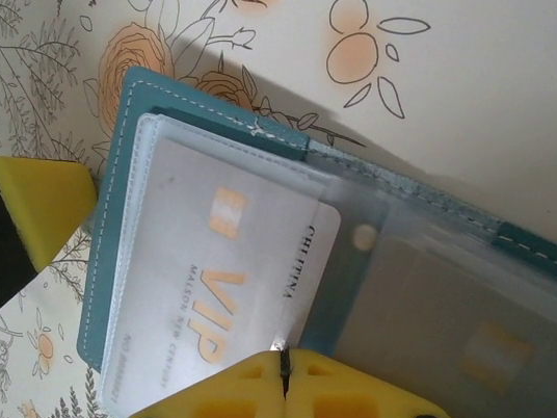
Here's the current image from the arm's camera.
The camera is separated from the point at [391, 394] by seven centimetres.
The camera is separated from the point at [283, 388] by seven centimetres.
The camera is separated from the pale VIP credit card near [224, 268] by ten centimetres.
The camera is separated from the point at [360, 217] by eight centimetres.
